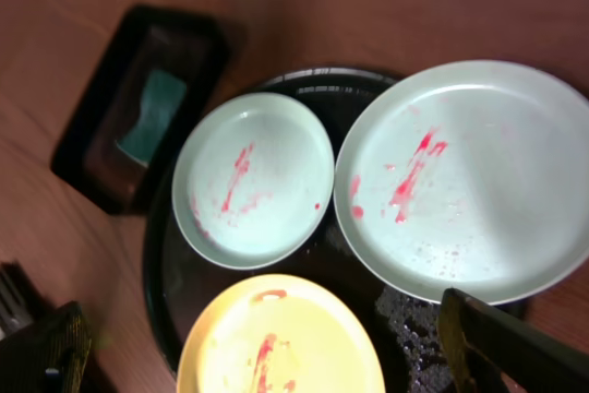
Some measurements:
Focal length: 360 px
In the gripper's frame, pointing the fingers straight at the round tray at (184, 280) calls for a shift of 8 cm left and 18 cm down.
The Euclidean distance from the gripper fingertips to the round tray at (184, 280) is 31 cm.
